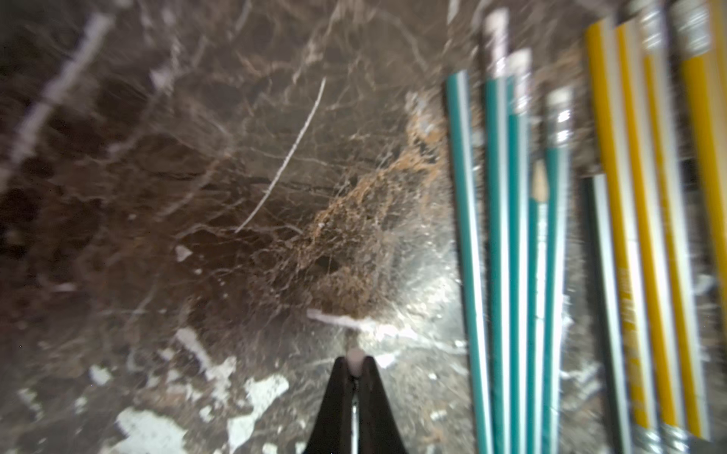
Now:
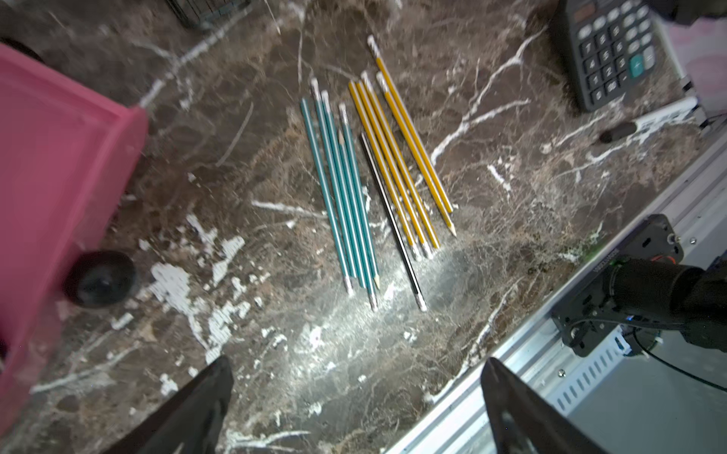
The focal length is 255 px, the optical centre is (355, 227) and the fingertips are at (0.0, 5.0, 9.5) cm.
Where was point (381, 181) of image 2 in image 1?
[616, 288]
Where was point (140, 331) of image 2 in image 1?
out of view
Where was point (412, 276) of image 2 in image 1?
out of view
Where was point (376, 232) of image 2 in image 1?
[566, 388]
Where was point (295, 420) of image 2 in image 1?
out of view
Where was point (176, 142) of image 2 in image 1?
[148, 173]
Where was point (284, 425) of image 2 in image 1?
out of view
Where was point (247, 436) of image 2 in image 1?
out of view
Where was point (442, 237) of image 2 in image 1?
out of view
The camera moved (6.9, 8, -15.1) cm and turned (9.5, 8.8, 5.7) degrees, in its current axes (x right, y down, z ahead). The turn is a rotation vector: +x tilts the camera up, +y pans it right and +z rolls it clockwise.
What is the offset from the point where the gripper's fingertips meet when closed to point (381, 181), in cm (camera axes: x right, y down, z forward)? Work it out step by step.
In image 1: (616, 288)
Lens distortion: small
Without the rotation = (616, 288) rotated by (-9.5, -8.8, -5.7) degrees = (561, 301)
Disparity in x = 561 − 381 = 180 px
Pixels from centre = 561 − 355 = 206 px
Depth = (focal length × move right − pixels from centre × move ahead) ÷ disparity = (255 × 6.9 − 206 × (-15.1)) ÷ 180 = (1759.5 − (-3110.6)) ÷ 180 = 4870.1 ÷ 180 = 27.1 cm
Right of the camera ≈ 2.7 cm
Down from the camera ≈ -4.5 cm
From the fingertips = (right, down, depth) − fingertips = (2.7, -4.5, 27.1) − (0.0, 5.0, 9.5) = (2.7, -9.5, 17.6) cm
Between the fingers? no
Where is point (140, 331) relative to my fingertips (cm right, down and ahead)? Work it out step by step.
In image 1: out of view, so can't triangulate
Estimated depth ≈ 24.0 cm
Right of the camera ≈ -20.2 cm
Down from the camera ≈ 9.2 cm
From the fingertips = (right, down, depth) − fingertips = (-20.2, 9.2, 24.0) − (0.0, 5.0, 9.5) = (-20.2, 4.2, 14.5) cm
Between the fingers? no
